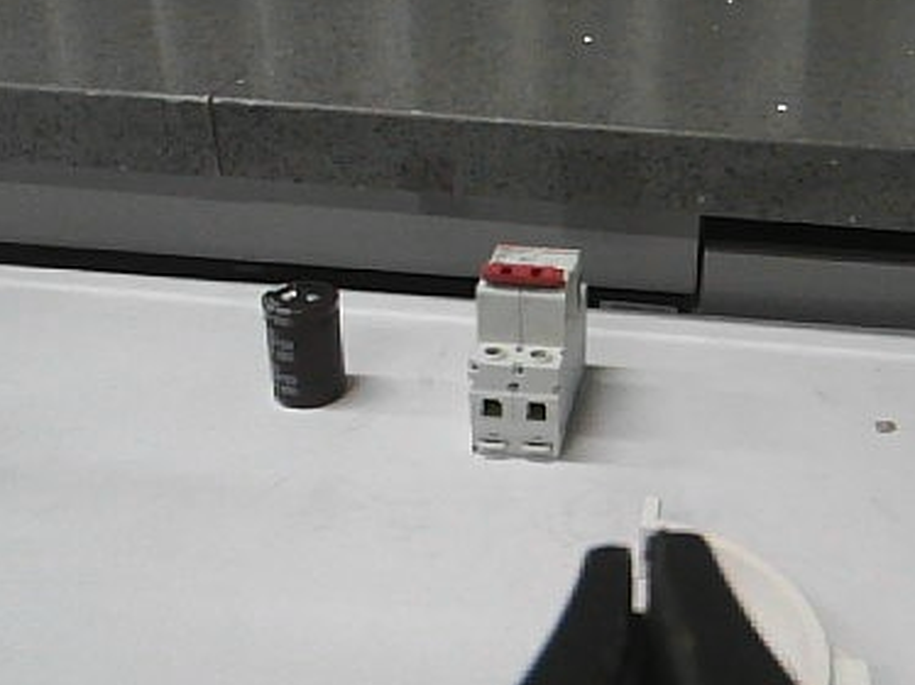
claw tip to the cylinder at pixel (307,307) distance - 402 mm
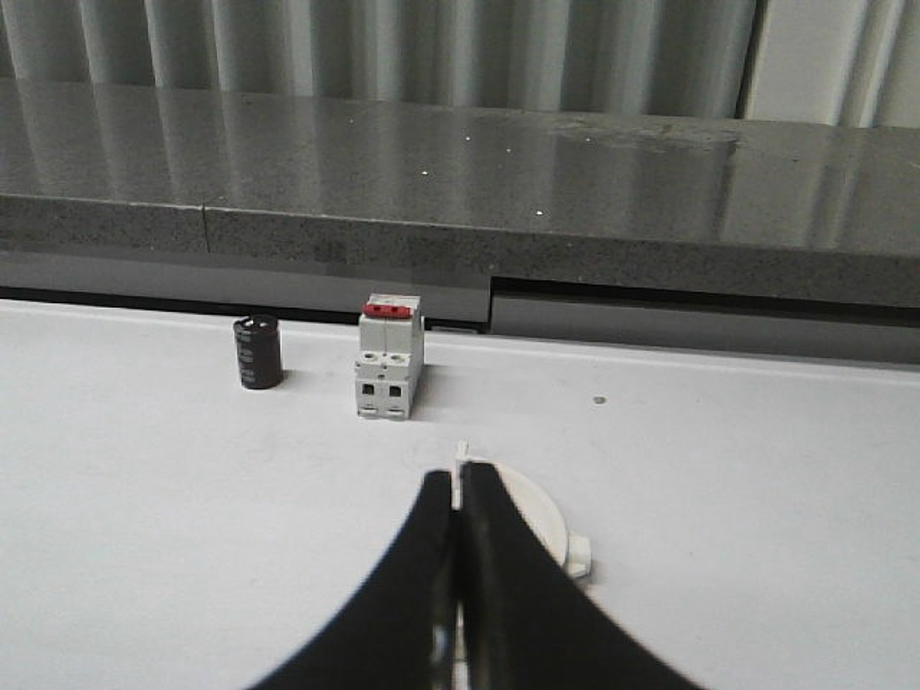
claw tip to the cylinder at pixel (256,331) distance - 402 mm
